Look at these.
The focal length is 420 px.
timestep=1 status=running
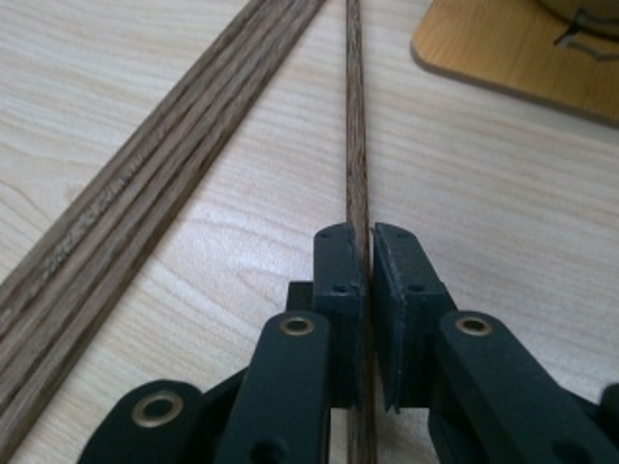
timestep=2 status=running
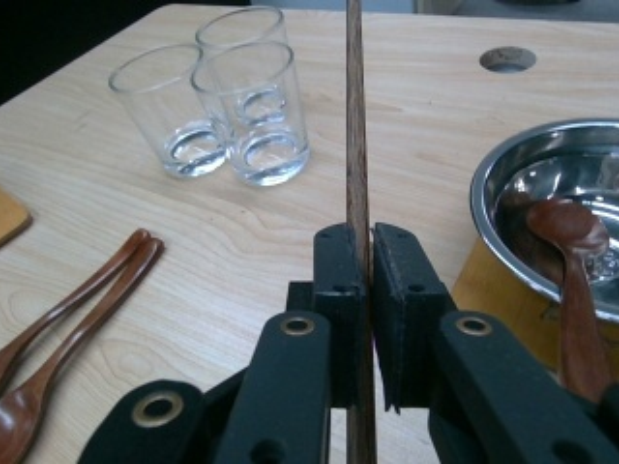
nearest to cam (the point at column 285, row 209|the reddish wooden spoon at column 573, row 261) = the reddish wooden spoon at column 573, row 261
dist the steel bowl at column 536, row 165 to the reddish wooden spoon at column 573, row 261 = 3.3 in
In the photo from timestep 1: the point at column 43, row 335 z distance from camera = 4.5 in
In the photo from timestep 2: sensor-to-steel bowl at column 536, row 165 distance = 9.5 in
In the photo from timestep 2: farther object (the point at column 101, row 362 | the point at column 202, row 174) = the point at column 202, row 174
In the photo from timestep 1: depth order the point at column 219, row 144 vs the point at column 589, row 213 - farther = the point at column 219, row 144
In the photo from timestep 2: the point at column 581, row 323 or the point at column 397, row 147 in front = the point at column 581, row 323
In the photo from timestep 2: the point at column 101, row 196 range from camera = 14.4 in
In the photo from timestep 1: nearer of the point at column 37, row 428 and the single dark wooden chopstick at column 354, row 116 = the point at column 37, row 428
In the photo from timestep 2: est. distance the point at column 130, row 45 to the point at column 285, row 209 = 17.2 in
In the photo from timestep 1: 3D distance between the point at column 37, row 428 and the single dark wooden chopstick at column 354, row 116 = 5.0 in
